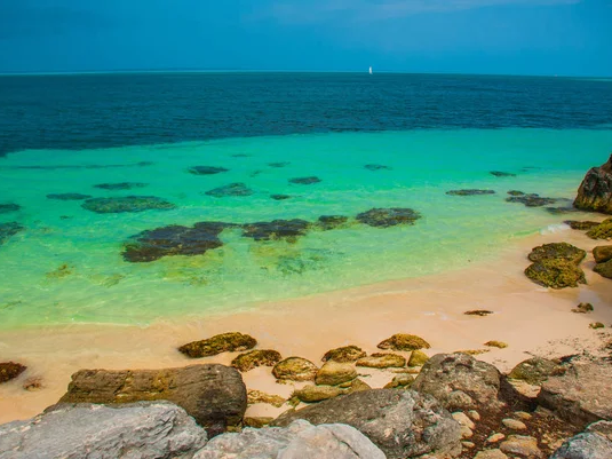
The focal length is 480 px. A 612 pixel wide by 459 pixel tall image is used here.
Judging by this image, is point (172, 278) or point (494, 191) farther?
point (494, 191)

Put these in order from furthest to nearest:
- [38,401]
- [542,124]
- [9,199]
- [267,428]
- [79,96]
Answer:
[79,96] → [542,124] → [9,199] → [38,401] → [267,428]

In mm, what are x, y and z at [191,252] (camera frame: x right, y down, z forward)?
(-3116, 623, 13155)

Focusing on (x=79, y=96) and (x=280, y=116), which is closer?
(x=280, y=116)

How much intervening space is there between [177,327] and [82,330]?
1.80m

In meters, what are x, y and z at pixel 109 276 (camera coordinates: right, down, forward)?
(-4.77, 1.14, 11.68)

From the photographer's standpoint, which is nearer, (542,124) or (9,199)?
(9,199)

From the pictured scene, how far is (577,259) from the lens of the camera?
11.8 meters

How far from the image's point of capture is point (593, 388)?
6145 millimetres

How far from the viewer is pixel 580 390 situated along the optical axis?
20.0 ft

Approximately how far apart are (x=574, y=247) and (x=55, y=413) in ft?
40.0

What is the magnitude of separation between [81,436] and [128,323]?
5405 mm

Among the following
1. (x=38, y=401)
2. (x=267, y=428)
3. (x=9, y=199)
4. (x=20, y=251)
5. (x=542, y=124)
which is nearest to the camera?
(x=267, y=428)

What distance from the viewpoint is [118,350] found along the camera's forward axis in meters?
8.54

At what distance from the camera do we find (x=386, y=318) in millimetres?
9596

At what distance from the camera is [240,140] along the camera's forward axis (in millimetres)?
33578

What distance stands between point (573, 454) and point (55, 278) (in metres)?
11.1

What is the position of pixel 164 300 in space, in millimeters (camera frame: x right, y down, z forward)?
(-3060, 1529, 10413)

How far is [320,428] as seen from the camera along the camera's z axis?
4.35m

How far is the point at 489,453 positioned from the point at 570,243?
10110 millimetres

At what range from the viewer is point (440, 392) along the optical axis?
6.41m

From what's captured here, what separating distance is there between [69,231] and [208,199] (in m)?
5.36

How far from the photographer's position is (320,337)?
29.4 ft
